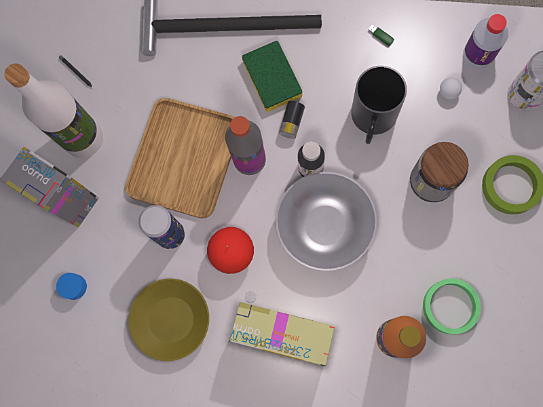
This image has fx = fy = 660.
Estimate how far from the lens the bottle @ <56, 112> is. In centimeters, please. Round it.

104 cm.

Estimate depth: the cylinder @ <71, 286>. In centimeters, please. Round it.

116 cm.

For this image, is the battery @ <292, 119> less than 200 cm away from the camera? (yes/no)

Yes.

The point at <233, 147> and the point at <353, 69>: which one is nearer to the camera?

The point at <233, 147>.

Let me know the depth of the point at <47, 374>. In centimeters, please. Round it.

115 cm.

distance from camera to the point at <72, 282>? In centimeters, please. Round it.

116 cm.

